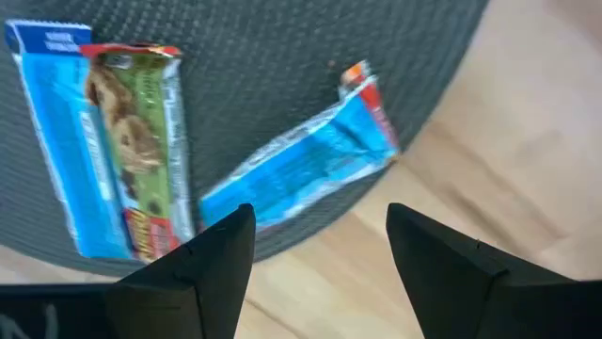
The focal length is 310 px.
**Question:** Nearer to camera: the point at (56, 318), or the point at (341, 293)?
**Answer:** The point at (56, 318).

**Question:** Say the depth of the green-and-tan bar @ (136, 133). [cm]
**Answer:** About 13.4 cm.

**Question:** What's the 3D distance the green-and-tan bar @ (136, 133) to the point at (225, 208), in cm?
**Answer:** About 5.2 cm.

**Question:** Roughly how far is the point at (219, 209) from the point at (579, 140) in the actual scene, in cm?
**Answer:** About 15.8 cm.

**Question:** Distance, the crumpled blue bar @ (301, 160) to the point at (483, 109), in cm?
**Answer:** About 7.7 cm.

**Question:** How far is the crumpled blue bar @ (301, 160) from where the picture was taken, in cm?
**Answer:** About 13.0 cm.

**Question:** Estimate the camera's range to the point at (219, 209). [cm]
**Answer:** About 14.9 cm.

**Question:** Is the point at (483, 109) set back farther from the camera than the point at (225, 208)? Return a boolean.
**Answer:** False

